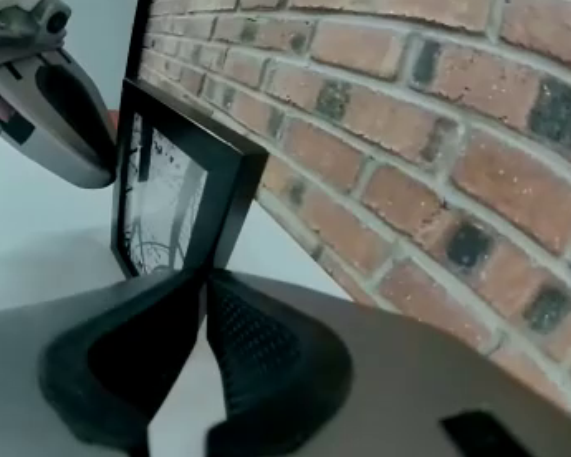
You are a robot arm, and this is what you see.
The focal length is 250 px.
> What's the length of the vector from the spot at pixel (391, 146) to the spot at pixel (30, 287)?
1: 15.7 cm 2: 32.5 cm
2
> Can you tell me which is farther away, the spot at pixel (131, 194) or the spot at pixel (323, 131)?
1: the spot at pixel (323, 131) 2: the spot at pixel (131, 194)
1
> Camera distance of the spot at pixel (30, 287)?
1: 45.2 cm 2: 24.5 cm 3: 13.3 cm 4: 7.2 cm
3
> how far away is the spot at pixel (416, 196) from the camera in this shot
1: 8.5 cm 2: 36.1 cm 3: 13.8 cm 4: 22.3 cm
4
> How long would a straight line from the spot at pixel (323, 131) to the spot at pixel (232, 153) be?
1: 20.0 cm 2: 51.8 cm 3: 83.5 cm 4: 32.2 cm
1
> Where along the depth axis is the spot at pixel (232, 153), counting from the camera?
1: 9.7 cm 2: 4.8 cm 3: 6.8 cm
1
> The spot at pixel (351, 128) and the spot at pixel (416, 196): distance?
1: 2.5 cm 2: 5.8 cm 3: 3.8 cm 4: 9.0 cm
4
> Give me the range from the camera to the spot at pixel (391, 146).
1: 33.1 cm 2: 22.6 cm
2
